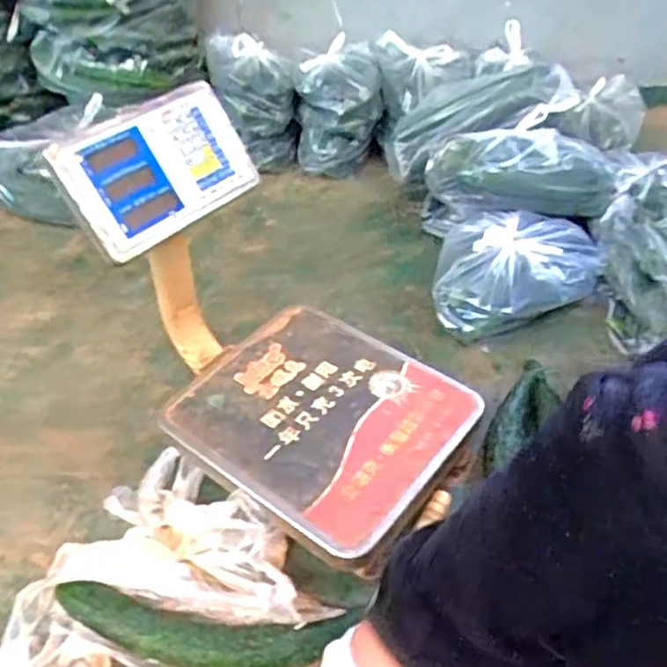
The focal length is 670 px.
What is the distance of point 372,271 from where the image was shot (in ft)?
4.046

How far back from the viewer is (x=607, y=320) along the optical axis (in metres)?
1.089

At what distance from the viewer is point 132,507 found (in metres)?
0.817

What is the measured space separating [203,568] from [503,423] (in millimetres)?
434

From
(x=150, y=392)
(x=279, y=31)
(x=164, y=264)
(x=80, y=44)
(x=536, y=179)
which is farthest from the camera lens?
(x=279, y=31)

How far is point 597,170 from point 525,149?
0.167 meters

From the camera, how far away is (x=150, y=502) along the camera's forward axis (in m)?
0.839

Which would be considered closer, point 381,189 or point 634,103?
point 381,189

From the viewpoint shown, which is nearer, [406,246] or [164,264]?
[164,264]

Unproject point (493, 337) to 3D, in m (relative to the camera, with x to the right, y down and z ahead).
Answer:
(0.255, 0.006, 1.065)

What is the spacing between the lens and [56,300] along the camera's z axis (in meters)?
1.143

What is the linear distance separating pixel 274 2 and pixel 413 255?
1.948ft

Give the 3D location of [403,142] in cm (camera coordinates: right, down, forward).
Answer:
(13.0, -35.6, 124.0)

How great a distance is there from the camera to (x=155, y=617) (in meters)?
0.720

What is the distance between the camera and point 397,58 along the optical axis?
1.327m

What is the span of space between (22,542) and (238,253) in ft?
1.994

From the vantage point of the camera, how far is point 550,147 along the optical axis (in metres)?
1.135

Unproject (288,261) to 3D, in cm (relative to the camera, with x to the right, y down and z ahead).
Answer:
(-8.3, -13.1, 121.7)

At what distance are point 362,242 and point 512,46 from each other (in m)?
0.528

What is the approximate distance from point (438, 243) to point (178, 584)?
0.786 meters

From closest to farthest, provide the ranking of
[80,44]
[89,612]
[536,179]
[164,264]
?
[89,612], [164,264], [536,179], [80,44]

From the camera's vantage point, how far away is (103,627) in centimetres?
71.5

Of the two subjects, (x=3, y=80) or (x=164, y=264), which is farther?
(x=3, y=80)
